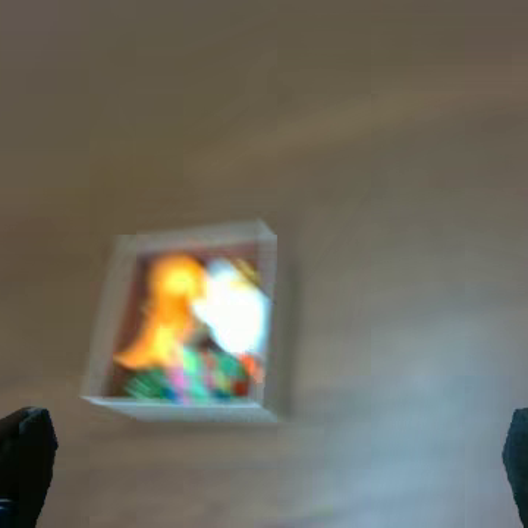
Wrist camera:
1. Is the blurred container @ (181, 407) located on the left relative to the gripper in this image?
Yes.
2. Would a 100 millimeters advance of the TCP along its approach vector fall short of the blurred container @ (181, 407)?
Yes.
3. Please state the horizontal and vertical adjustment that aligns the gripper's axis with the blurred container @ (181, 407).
Left by 97 millimeters, then down by 269 millimeters.
